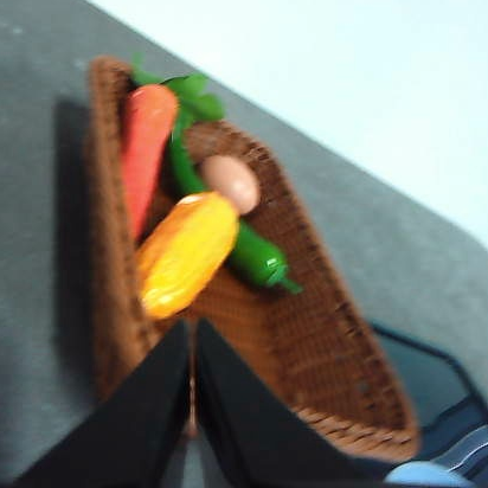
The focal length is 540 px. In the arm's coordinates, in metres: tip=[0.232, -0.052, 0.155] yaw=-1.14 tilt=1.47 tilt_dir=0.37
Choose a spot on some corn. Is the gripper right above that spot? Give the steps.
Corn: pixel (186, 256)
Going straight down, the gripper lands: below the picture
Error right in the picture ~ 0.040 m
Error up in the picture ~ 0.153 m
Picture right, in the arm's axes = (cos(yaw), sin(yaw)) = (cos(-1.14), sin(-1.14)) = (0.418, -0.909)
Picture up, in the arm's axes = (-sin(yaw), cos(yaw)) = (0.909, 0.418)
Move = error right * picture right + error up * picture up = 0.040 * (0.418, -0.909) + 0.153 * (0.909, 0.418) = (0.156, 0.028) m
Goal = tip + move = (0.232, -0.052) + (0.156, 0.028) = (0.388, -0.024) m
Length of the move = sqrt(0.156**2 + 0.028**2) = 0.158 m
Lined up (within 0.02 m)? 0.158 >= 0.02, so no
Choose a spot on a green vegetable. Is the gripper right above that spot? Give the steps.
Green vegetable: pixel (255, 258)
Going straight down, the gripper lands: below the picture
Error right in the picture ~ 0.107 m
Error up in the picture ~ 0.227 m
Picture right, in the arm's axes = (cos(yaw), sin(yaw)) = (cos(-1.14), sin(-1.14)) = (0.418, -0.909)
Picture up, in the arm's axes = (-sin(yaw), cos(yaw)) = (0.909, 0.418)
Move = error right * picture right + error up * picture up = 0.107 * (0.418, -0.909) + 0.227 * (0.909, 0.418) = (0.251, -0.002) m
Goal = tip + move = (0.232, -0.052) + (0.251, -0.002) = (0.483, -0.054) m
Length of the move = sqrt(0.251**2 + (-0.002)**2) = 0.251 m
Lined up (within 0.02 m)? 0.251 >= 0.02, so no
